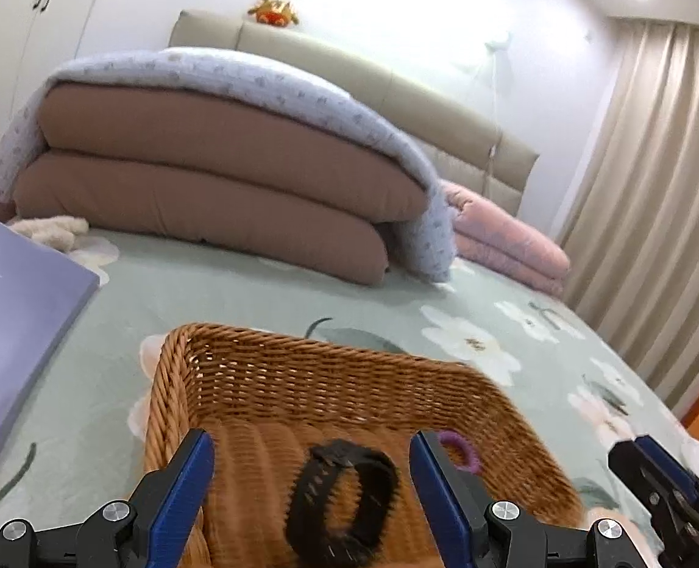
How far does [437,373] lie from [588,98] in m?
2.49

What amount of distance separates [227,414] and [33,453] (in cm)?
14.1

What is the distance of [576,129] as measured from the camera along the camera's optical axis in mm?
1933

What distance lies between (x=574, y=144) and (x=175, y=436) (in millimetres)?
2575

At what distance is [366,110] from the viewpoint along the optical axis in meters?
0.55

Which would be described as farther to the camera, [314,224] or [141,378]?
[314,224]

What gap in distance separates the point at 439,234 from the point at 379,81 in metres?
1.13

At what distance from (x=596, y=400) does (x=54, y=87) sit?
3.453ft

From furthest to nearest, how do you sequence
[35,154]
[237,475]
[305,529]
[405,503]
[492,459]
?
[35,154] → [492,459] → [405,503] → [237,475] → [305,529]

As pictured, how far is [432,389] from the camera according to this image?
0.32 metres

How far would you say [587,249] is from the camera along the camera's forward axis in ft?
6.20

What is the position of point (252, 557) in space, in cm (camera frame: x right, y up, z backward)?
(-4.9, -14.2, -15.4)

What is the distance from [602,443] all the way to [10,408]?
27.40 inches

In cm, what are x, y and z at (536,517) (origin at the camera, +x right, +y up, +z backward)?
(14.8, -16.9, -22.0)

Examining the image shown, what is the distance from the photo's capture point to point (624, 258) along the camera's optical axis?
5.297ft

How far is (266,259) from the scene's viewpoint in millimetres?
564

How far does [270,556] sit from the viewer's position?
6.21 inches

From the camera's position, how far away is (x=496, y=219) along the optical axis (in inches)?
49.29

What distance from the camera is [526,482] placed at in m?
0.25

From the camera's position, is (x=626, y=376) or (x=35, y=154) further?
(x=626, y=376)

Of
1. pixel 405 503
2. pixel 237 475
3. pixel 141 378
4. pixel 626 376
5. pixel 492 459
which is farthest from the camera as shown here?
pixel 626 376

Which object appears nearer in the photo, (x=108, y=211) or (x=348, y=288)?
(x=108, y=211)

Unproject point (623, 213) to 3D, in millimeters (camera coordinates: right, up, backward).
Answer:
(1515, 446, -1659)
